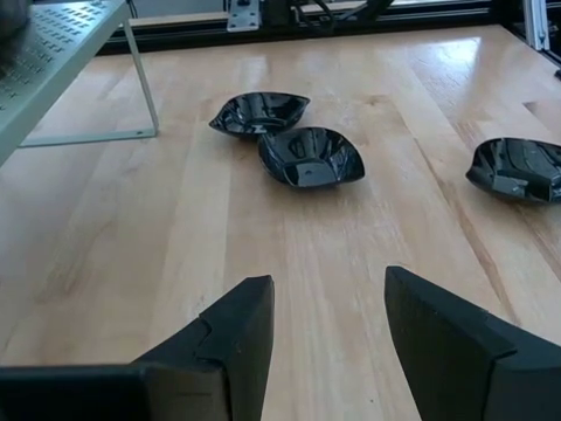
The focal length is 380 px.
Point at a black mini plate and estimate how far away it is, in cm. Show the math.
Pixel: (260, 112)
Edge pixels: (217, 114), (302, 114)
Size in pixels = 302 - 217 = 85 px
Physical size: about 8.8 cm
Distance = focal length * physical size / size in pixels = 380 * 8.8 / 85 = 39.3 cm
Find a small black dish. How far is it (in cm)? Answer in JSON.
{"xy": [533, 171], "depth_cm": 30.1}
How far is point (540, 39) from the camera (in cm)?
53.0
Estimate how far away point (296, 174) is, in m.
0.330
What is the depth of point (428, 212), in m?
0.313
